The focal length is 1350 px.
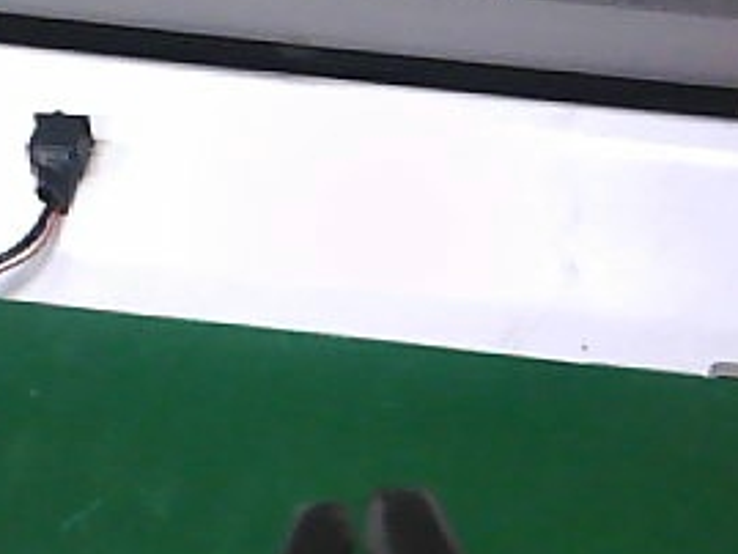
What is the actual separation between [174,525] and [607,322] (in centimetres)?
18.6

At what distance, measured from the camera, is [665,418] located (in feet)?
1.157

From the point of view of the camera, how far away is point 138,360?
363mm

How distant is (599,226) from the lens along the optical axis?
48.8 cm

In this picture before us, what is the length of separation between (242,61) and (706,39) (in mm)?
182

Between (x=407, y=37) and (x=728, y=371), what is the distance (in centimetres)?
22.0

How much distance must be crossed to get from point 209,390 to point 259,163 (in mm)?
168

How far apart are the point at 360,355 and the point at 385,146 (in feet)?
0.544

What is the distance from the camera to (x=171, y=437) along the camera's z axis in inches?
13.74

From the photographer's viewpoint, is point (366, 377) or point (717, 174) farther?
point (717, 174)

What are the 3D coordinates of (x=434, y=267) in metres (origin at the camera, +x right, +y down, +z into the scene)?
(0.023, -0.003, 0.476)

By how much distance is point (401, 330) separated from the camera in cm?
45.9

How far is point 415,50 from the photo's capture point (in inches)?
21.09

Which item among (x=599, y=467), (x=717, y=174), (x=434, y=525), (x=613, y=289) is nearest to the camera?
(x=434, y=525)

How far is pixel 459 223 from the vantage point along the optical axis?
1.606ft

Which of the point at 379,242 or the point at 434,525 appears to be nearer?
the point at 434,525

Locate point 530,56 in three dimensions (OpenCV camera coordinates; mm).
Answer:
(63, -87, 528)

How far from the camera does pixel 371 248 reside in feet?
1.580

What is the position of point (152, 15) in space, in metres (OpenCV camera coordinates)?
(-0.087, -0.105, 0.537)

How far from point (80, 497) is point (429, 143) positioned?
227 mm

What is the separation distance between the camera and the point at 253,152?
51.2 cm

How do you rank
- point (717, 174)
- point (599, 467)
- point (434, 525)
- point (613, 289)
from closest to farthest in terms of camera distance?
1. point (434, 525)
2. point (599, 467)
3. point (613, 289)
4. point (717, 174)

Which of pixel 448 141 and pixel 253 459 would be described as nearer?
pixel 253 459
